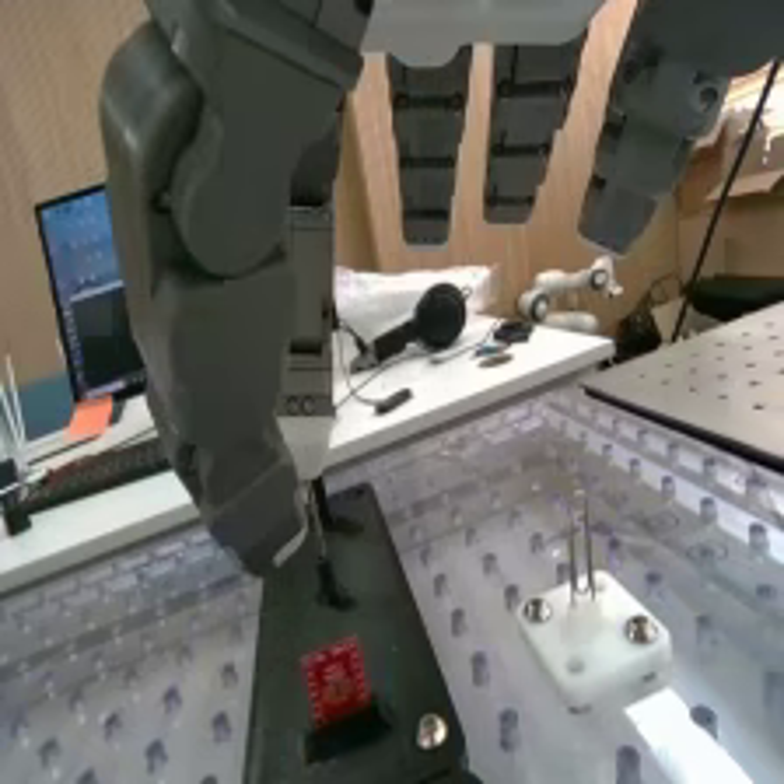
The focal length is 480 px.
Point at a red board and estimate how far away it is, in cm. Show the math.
Position in the image: (337, 680)
Edges: (310, 687), (365, 676)
Size in the image = sqrt((365 - 310)^2 + (687 - 676)^2) = 56 px
Actual size ≈ 1.8 cm
Distance = focal length * actual size / size in the image = 480 * 1.8 / 56 = 15.4 cm
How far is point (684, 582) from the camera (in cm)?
18.3
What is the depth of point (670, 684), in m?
0.149
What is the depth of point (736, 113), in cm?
259.9
